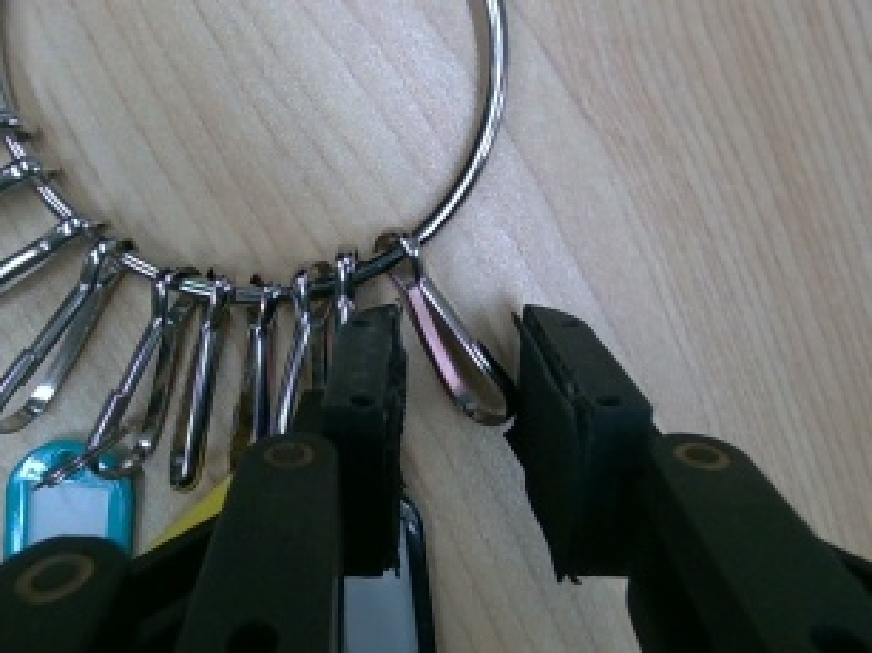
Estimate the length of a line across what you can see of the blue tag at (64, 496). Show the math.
Physical span ≈ 2.2 cm
Edge pixels: (7, 499), (134, 493)
Apparent span = sqrt((134 - 7)^2 + (499 - 493)^2) = 127 px
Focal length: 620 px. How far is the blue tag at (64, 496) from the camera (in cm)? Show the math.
Depth = focal length * physical span / apparent span = 620 * 2.2 / 127 = 10.7 cm
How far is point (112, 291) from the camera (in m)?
0.11
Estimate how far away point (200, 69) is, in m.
0.10
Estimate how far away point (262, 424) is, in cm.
11.1
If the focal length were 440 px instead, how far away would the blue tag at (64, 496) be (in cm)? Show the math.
Depth = focal length * physical span / apparent span = 440 * 2.2 / 127 = 7.6 cm
